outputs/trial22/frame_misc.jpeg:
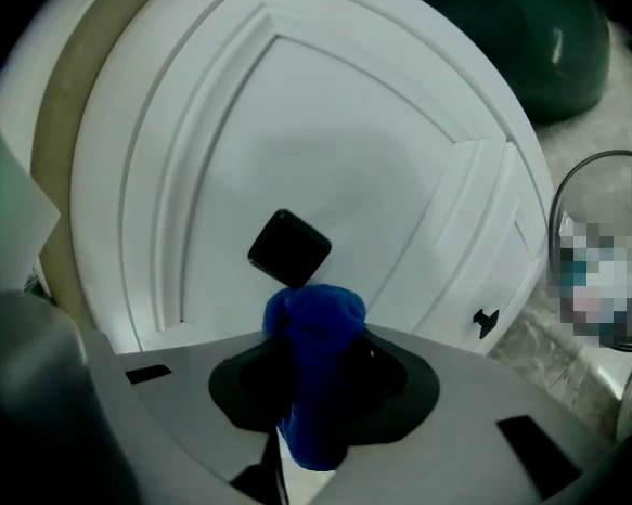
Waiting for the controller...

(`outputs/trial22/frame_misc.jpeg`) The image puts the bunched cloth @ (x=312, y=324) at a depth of 87 mm.
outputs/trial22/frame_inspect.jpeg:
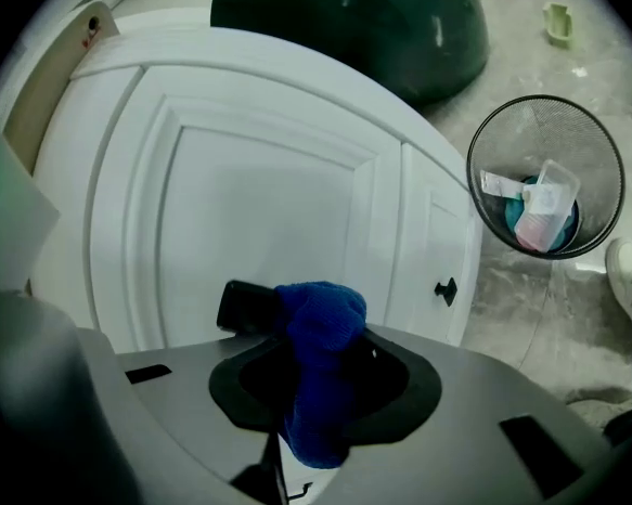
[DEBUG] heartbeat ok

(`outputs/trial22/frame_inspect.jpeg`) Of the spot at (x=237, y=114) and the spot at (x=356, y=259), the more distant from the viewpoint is the spot at (x=356, y=259).
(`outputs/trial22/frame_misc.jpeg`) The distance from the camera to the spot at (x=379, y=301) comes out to 108 mm.
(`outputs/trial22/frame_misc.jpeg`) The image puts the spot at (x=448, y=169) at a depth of 77 mm.
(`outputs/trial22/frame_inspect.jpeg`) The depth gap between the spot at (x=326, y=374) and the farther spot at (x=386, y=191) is 43 mm.
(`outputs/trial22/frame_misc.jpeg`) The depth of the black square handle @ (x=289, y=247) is 72 mm.
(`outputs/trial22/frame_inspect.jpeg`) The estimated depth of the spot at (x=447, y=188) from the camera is 161 mm.
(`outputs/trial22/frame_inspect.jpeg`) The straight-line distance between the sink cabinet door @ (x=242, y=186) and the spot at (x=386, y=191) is 109 mm.
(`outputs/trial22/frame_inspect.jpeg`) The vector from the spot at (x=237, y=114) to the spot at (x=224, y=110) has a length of 9 mm.
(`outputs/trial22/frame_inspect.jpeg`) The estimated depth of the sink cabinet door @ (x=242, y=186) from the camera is 90 mm.
